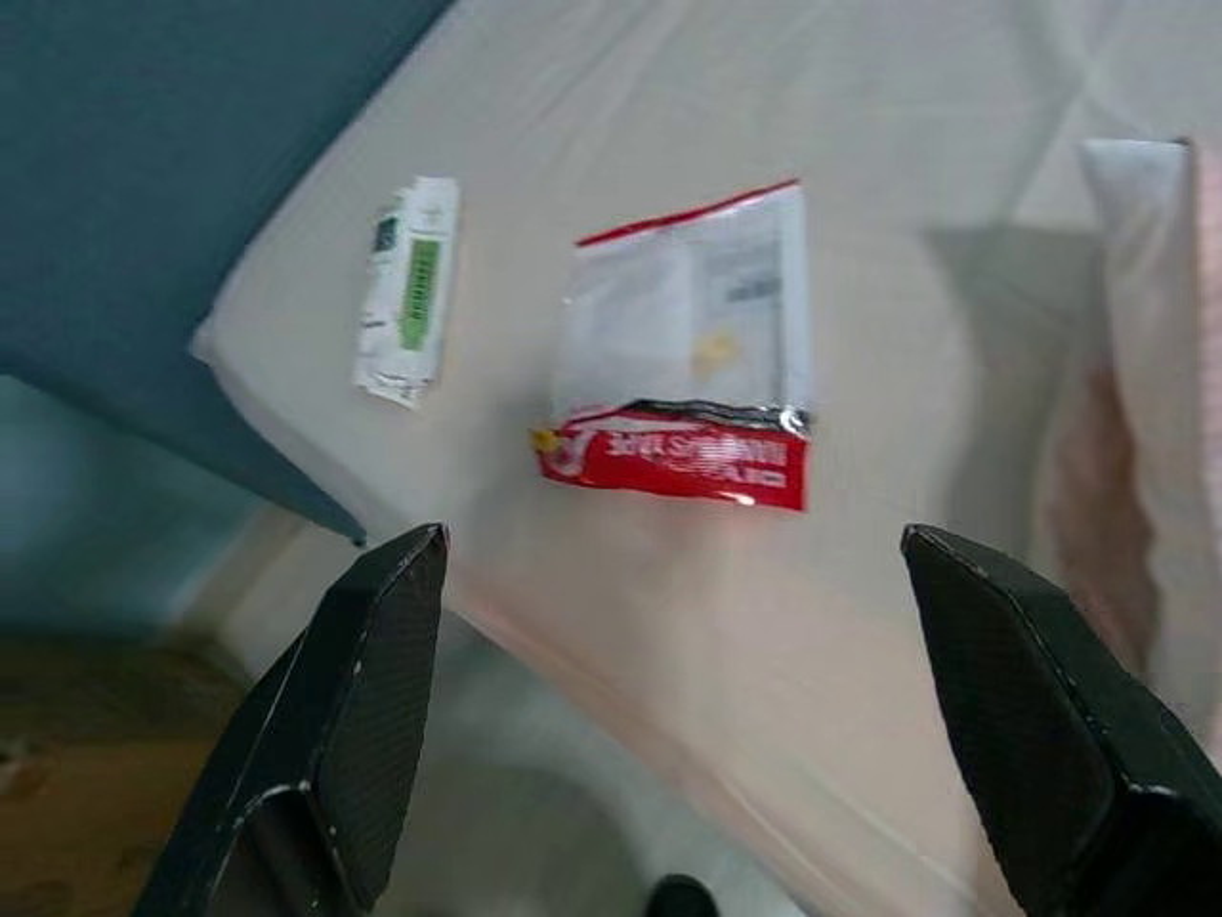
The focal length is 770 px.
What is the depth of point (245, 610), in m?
0.865
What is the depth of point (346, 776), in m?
0.072
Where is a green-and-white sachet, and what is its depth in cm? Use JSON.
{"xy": [411, 289], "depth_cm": 44.5}
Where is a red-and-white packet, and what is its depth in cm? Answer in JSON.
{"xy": [692, 350], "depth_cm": 38.8}
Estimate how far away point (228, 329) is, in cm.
49.3
